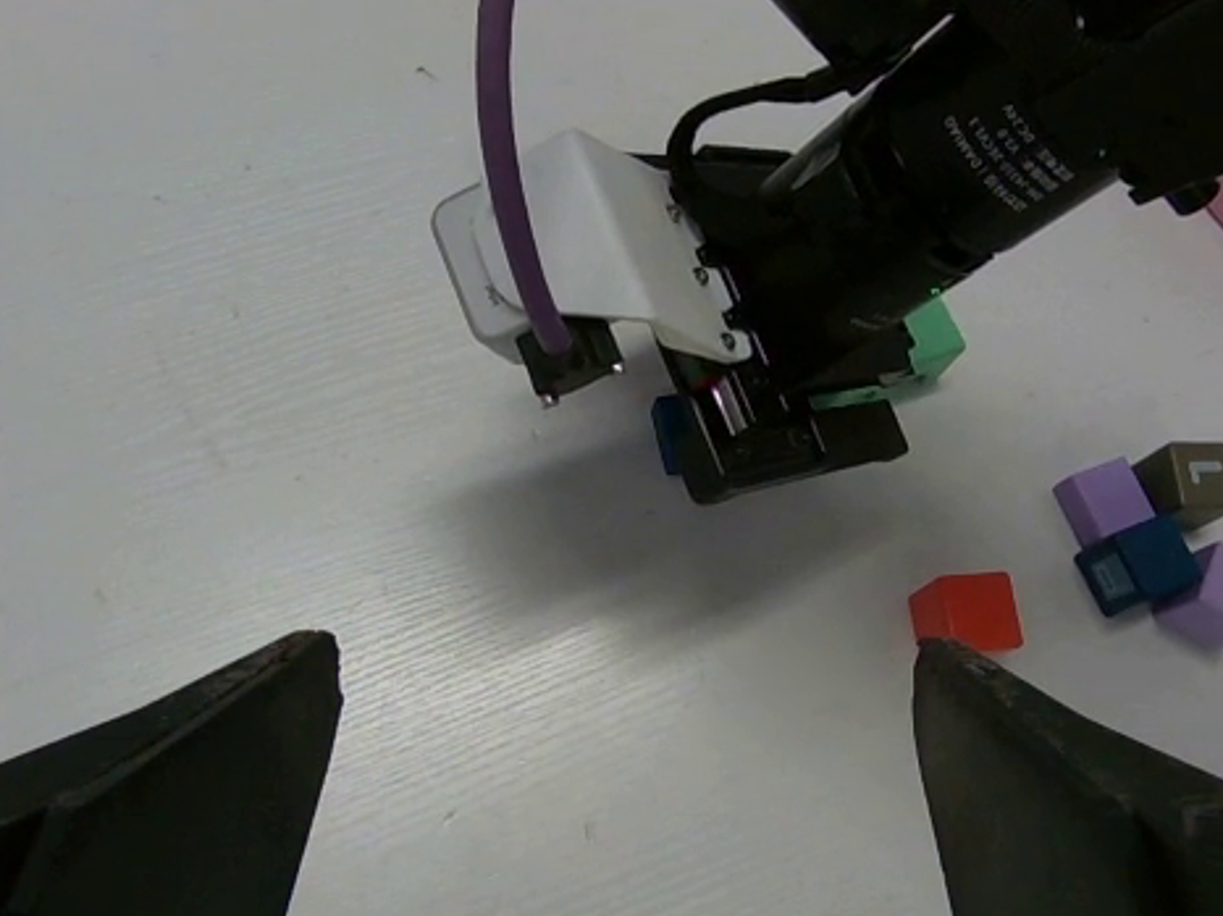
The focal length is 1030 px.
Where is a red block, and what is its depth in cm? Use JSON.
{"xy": [967, 610], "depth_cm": 38.4}
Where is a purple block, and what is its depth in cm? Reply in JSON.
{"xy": [1221, 612], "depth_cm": 40.4}
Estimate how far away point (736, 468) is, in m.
0.30
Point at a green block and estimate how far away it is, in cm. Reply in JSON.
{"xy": [935, 337], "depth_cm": 41.7}
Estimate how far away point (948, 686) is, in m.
0.13
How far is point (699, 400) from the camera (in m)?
0.29
